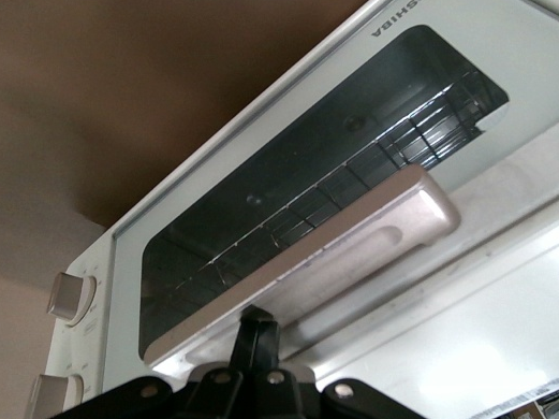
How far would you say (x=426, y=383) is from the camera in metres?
0.19

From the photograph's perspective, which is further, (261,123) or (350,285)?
(261,123)

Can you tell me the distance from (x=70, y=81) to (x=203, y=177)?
0.11 m

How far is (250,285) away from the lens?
151mm

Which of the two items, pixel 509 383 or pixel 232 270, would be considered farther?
pixel 232 270

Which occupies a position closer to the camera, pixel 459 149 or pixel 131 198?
pixel 459 149

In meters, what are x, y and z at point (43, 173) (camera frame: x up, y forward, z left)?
(0.027, 0.312, 0.177)

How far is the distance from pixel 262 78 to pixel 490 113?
17.7 centimetres

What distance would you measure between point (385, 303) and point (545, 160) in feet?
0.23

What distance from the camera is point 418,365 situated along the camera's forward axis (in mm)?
173

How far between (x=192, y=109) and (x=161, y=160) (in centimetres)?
5.3

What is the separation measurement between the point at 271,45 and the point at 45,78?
5.81 inches

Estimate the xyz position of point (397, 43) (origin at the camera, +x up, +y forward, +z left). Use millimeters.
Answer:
(89, 215, -63)

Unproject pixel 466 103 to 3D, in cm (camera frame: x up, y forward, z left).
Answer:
(4.6, 17.6, -8.1)

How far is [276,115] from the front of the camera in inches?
10.06

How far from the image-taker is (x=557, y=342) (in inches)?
7.17

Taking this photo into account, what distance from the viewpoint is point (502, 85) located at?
0.16 m

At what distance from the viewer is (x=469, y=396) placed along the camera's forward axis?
21.3cm

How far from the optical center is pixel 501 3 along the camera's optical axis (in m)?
0.18

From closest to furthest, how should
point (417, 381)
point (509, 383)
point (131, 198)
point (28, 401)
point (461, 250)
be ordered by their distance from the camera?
point (461, 250) < point (417, 381) < point (509, 383) < point (28, 401) < point (131, 198)

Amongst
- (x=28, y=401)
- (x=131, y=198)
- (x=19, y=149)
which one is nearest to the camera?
(x=28, y=401)

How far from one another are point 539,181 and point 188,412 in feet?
0.40

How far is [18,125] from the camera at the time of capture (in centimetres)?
28.0
